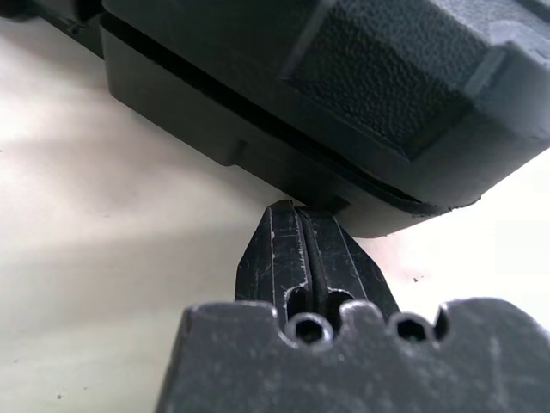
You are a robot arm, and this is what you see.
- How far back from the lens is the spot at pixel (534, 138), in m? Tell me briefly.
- Depth: 0.063 m.
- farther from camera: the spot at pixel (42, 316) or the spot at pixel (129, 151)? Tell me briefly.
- the spot at pixel (129, 151)
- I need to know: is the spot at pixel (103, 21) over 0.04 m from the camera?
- Yep.
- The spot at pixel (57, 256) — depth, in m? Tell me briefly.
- Depth: 0.085 m.
